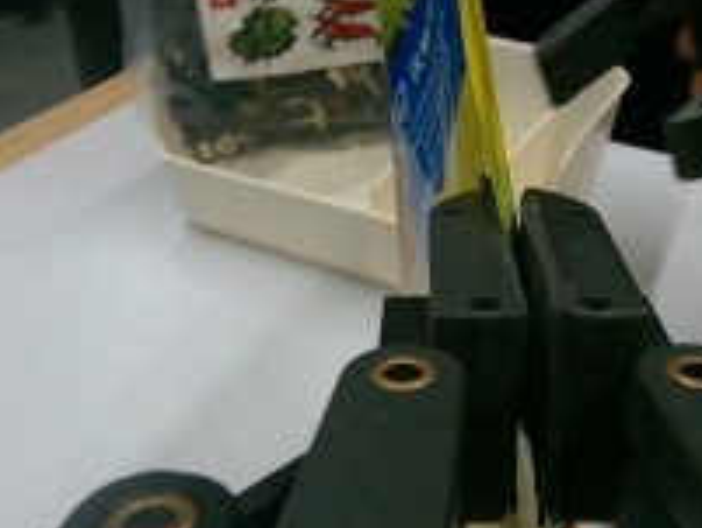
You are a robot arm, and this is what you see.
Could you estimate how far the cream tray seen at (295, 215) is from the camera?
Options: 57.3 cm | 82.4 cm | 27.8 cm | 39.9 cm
39.9 cm
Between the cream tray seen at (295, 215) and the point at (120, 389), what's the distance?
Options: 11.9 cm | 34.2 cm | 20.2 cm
11.9 cm
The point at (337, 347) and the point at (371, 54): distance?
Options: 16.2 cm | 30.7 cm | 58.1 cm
16.2 cm
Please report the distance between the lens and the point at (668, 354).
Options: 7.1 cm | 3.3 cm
7.1 cm
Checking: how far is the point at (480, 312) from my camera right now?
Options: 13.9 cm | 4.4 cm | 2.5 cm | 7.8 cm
7.8 cm
